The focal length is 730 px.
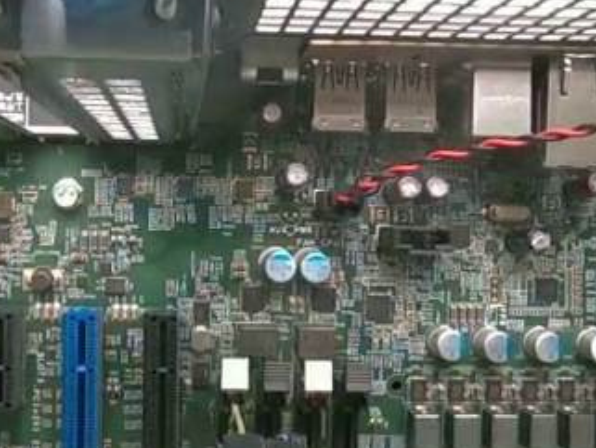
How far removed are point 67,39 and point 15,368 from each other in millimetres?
122

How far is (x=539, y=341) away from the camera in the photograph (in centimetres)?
19.9

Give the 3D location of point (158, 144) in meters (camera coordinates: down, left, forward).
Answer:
(-0.021, 0.036, 0.186)

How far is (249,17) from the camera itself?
142mm

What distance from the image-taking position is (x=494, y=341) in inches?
7.78

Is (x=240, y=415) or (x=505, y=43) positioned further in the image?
(x=240, y=415)

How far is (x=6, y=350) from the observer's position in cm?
17.8

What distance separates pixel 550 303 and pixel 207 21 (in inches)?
5.92

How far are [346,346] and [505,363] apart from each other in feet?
0.145

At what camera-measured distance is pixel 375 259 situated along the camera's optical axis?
0.659 feet

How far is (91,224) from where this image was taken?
189 millimetres

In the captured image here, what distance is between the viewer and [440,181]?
190mm

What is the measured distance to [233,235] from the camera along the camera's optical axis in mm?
195

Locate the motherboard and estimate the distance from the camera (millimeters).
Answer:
[177,263], 193 millimeters

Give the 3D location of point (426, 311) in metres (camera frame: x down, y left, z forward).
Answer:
(0.024, -0.034, 0.203)

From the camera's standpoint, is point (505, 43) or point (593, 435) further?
point (593, 435)

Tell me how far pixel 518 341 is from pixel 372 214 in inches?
2.09

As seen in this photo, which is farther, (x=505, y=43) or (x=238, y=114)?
(x=238, y=114)
